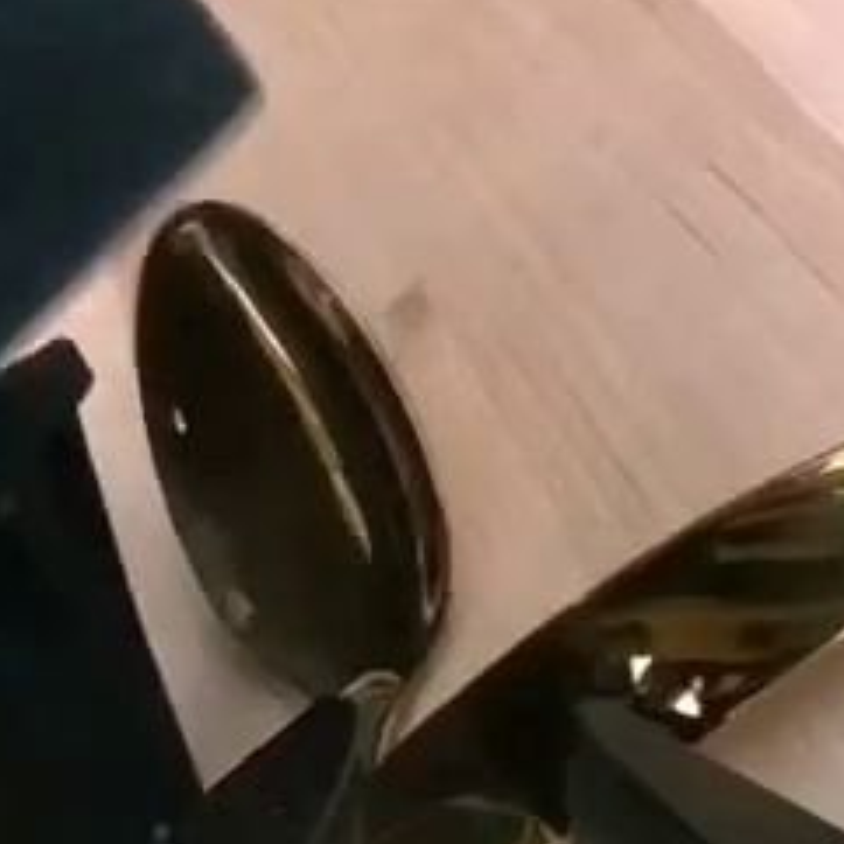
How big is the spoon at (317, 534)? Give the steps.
Physical span ≈ 6.6 cm
Edges: (187, 207), (391, 718)
Span in pixels = sqrt((391 - 187)^2 + (718 - 207)^2) = 550 px
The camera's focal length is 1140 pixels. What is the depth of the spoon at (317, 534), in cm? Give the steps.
Depth = focal length * physical span / span in pixels = 1140 * 6.6 / 550 = 13.7 cm
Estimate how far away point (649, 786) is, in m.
0.082
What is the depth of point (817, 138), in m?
0.118
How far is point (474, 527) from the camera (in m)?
0.137
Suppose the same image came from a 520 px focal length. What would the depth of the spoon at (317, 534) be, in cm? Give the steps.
Depth = focal length * physical span / span in pixels = 520 * 6.6 / 550 = 6.2 cm
